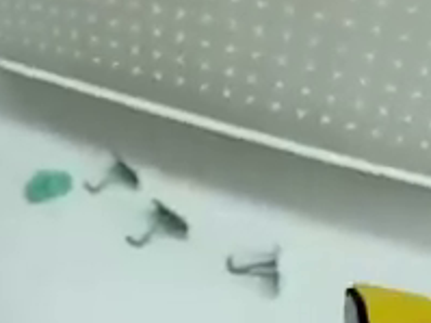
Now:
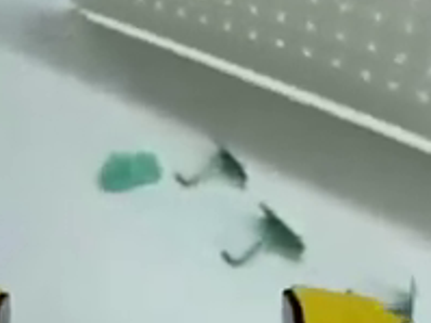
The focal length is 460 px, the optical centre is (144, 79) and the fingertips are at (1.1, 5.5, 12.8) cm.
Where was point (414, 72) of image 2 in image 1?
[292, 72]
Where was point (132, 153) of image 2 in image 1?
[49, 172]
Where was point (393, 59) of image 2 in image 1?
[273, 63]
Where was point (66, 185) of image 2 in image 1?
out of view
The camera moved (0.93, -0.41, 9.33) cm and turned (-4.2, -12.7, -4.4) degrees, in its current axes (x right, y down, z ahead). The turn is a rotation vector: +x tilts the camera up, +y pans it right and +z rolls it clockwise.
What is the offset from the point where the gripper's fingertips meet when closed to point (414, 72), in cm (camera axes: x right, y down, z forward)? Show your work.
In image 1: (292, 72)
Lens distortion: too large to triangulate
Estimated depth ≈ 29.7 cm
Right of the camera ≈ 19.9 cm
Down from the camera ≈ -0.5 cm
Offset = (right, down, depth) - fingertips = (19.9, -0.5, 29.7) - (1.1, 5.5, 12.8) = (18.8, -6.0, 16.9) cm
Is that point where the fingertips would close? no
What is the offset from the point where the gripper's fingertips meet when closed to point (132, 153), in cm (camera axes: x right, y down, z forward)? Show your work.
In image 1: (49, 172)
Lens distortion: too large to triangulate
Estimated depth ≈ 34.8 cm
Right of the camera = (x - centre x) * depth / focal length = (132 - 144) * 34.8 / 460 = -0.9 cm
Down from the camera = (y - centre y) * depth / focal length = (153 - 79) * 34.8 / 460 = 5.6 cm
Offset = (right, down, depth) - fingertips = (-0.9, 5.6, 34.8) - (1.1, 5.5, 12.8) = (-2.0, 0.1, 22.0) cm
Is that point where the fingertips would close? no
